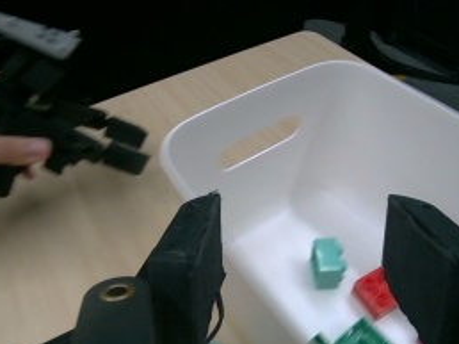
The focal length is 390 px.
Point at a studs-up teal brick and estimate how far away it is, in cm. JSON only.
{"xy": [326, 261], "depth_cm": 32.0}
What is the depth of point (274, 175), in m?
0.355
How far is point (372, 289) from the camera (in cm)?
31.5
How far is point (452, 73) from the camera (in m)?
1.662
